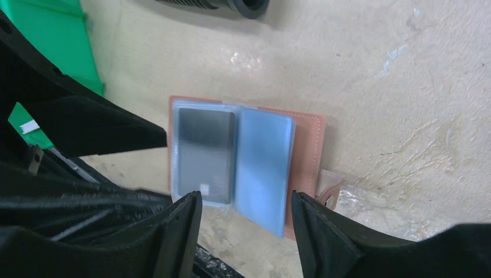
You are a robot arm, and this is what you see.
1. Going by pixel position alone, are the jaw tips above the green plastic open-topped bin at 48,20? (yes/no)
No.
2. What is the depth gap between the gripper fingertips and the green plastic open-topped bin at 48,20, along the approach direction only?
The green plastic open-topped bin at 48,20: 0.20 m.
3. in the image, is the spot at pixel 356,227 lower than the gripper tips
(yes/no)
Yes.
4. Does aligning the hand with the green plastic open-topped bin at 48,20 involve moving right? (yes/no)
No
